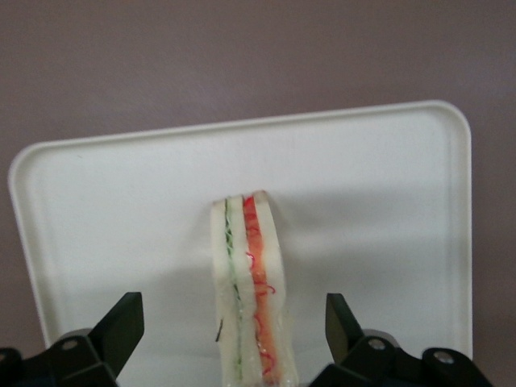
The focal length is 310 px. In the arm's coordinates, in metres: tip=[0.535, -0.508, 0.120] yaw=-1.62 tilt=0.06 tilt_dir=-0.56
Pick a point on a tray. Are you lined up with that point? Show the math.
Tray: pixel (368, 185)
Going straight down, the gripper lands at: (240, 260)
Error right in the picture ≈ 0.111 m
Error up in the picture ≈ 0.050 m
Picture right, in the arm's axes = (cos(yaw), sin(yaw)) = (cos(-1.62), sin(-1.62)) = (-0.049, -0.999)
Picture up, in the arm's axes = (-sin(yaw), cos(yaw)) = (0.999, -0.049)
Move = error right * picture right + error up * picture up = 0.111 * (-0.049, -0.999) + 0.050 * (0.999, -0.049) = (0.045, -0.113) m
Goal = tip + move = (0.535, -0.508) + (0.045, -0.113) = (0.580, -0.621) m
Length of the move = sqrt(0.045^2 + (-0.113)^2) = 0.122 m
Lined up (within 0.02 m)? 0.122 >= 0.02, so no
